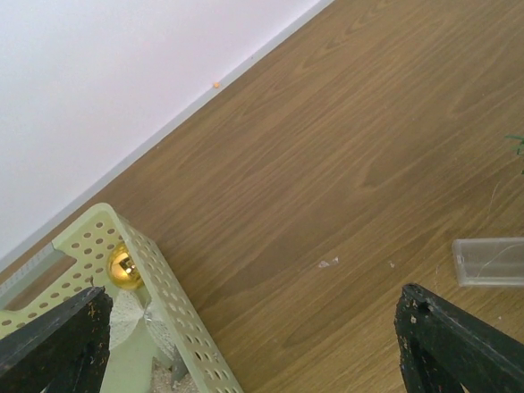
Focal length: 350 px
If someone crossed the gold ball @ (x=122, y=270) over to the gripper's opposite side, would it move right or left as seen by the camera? right
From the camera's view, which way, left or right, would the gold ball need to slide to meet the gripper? right
